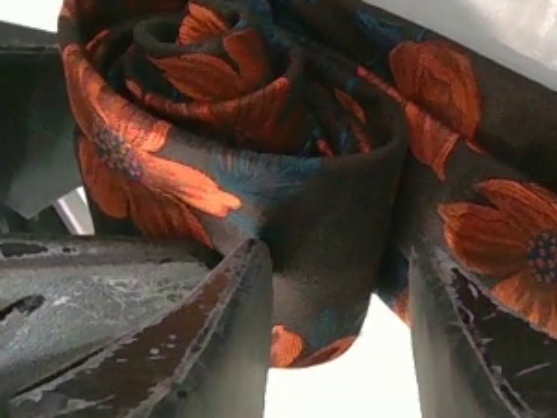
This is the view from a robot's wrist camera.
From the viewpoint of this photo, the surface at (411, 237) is 16.0 cm away.
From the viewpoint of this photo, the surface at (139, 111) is 14.2 cm away.
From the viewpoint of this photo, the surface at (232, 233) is 14.7 cm away.
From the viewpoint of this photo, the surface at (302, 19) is 16.6 cm away.
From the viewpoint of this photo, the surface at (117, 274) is 15.2 cm away.
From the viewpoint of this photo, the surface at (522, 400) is 7.4 cm away.
